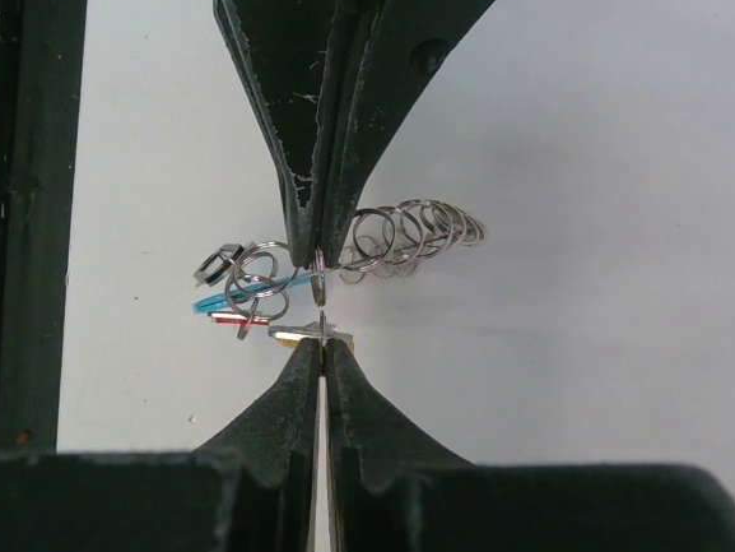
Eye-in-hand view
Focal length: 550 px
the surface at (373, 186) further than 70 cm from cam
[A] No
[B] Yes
A
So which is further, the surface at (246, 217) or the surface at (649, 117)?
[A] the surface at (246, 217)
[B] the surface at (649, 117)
B
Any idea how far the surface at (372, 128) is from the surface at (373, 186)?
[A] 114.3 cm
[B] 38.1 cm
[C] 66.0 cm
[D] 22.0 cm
D
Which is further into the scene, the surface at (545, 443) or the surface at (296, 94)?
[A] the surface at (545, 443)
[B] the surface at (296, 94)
A
